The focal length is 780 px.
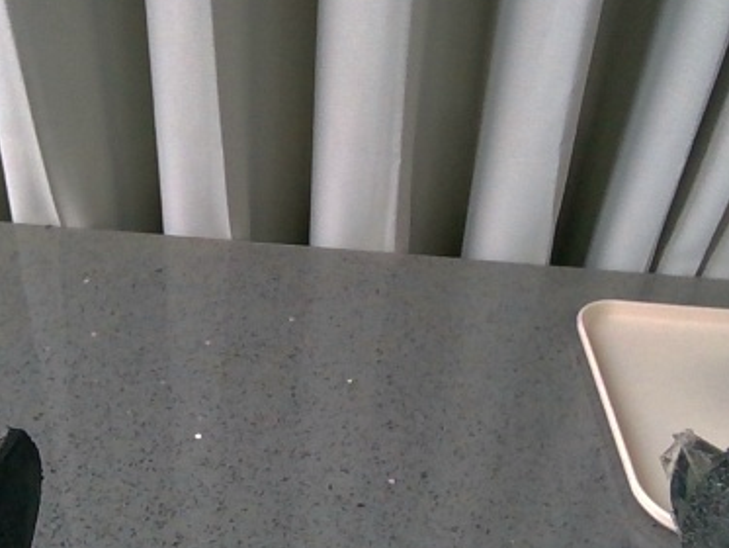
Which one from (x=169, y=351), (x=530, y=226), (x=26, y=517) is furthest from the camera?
(x=530, y=226)

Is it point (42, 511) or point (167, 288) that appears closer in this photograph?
point (42, 511)

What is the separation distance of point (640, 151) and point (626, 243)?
0.08 metres

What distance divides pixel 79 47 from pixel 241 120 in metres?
0.14

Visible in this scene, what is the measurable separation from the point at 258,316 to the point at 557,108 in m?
0.27

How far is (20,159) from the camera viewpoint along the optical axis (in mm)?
629

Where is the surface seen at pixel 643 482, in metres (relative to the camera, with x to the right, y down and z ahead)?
(0.156, 0.117, 0.454)

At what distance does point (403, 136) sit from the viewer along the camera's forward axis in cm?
61.3

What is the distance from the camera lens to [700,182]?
2.056 ft

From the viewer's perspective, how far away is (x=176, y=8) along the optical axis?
21.89 inches

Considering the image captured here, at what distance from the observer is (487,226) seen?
67.3cm

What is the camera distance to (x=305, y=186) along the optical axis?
0.69m

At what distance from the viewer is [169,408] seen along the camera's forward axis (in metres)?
0.47

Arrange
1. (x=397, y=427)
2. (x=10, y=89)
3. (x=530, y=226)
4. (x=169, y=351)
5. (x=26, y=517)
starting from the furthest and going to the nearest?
1. (x=530, y=226)
2. (x=10, y=89)
3. (x=169, y=351)
4. (x=397, y=427)
5. (x=26, y=517)

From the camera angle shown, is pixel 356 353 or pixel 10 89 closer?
pixel 356 353

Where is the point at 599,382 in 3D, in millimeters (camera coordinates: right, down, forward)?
(149, 70, 517)

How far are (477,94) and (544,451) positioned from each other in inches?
11.68

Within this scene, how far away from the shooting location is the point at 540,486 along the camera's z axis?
1.466 feet

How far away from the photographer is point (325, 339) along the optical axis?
55.4 cm

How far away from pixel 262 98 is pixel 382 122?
0.333 ft

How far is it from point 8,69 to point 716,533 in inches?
23.81

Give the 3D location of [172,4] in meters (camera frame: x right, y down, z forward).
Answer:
(-0.139, -0.194, 0.556)

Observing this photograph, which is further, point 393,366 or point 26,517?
point 393,366
